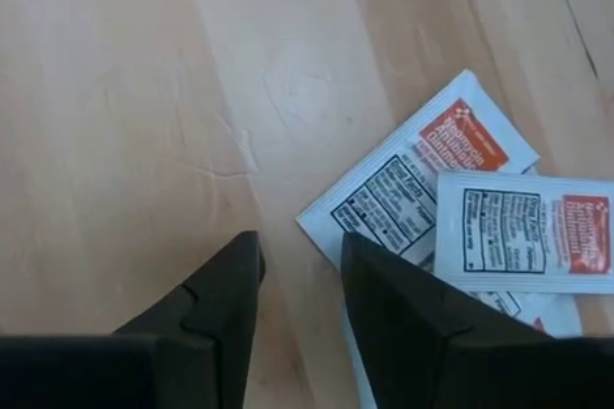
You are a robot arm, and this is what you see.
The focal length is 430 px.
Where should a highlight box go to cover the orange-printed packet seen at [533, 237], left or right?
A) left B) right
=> B
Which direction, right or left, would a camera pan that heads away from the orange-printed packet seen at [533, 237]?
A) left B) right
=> A
